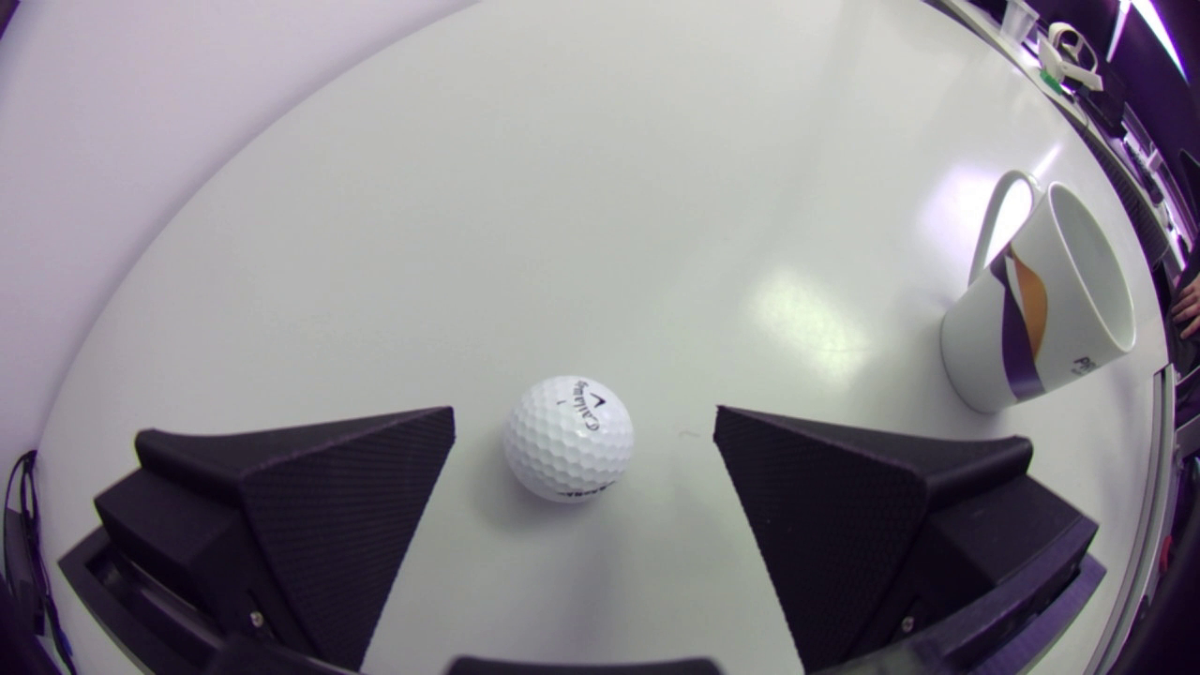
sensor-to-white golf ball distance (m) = 0.121
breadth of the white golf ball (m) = 0.040
